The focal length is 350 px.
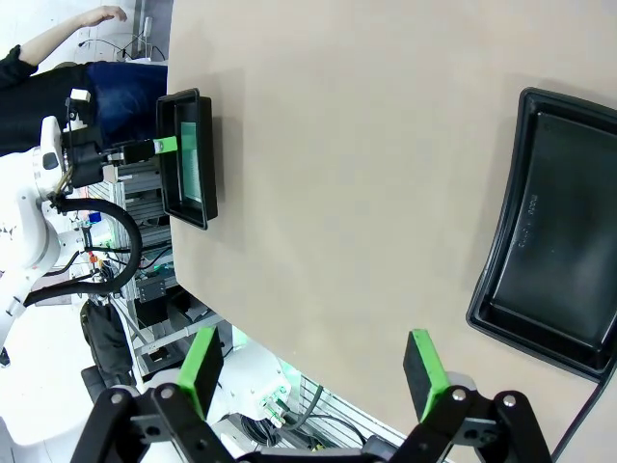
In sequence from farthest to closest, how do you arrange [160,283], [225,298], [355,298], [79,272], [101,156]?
[79,272], [160,283], [225,298], [101,156], [355,298]

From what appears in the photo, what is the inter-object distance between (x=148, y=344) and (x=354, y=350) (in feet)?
5.714

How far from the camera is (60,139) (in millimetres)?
382

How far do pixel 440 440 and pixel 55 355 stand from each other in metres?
3.106

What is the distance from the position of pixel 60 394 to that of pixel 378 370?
2974 millimetres

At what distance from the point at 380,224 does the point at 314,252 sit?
0.323 feet

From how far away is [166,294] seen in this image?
2.592m

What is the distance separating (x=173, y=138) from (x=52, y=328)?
8.766 ft

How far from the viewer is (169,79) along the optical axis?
0.552 metres

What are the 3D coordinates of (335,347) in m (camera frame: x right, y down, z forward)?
(0.035, 0.132, 0.415)

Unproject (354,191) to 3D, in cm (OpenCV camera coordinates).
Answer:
(4.7, -5.0, 34.4)

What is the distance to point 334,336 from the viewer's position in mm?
412

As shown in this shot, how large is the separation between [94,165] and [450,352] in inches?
20.14

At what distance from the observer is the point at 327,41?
1.050ft

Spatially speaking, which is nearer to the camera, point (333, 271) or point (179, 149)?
point (333, 271)

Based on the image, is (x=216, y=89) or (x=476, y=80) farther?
(x=216, y=89)

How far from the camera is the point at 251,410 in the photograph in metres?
0.698

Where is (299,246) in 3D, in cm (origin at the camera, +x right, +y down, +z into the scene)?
(-1.0, 0.6, 41.7)

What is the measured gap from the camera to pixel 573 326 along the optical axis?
0.714 feet

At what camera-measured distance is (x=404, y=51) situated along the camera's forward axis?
26.9cm

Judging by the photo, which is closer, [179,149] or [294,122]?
[294,122]

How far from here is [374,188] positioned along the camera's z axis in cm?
32.8

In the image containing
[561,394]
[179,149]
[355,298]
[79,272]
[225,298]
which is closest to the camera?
[561,394]
